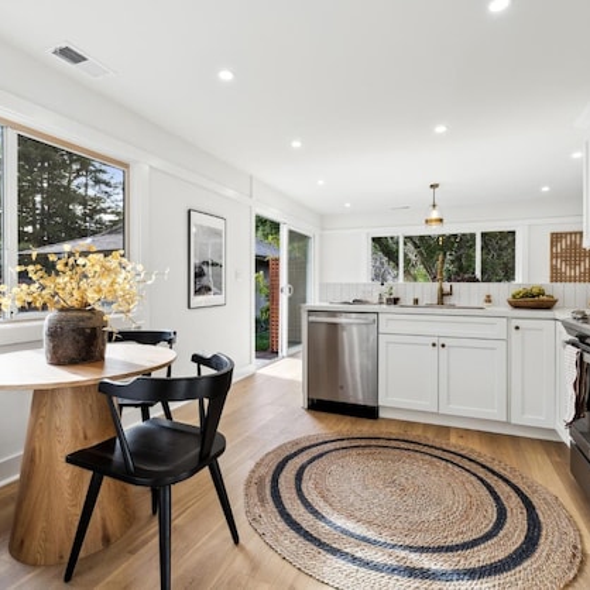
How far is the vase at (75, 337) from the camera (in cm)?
180.8
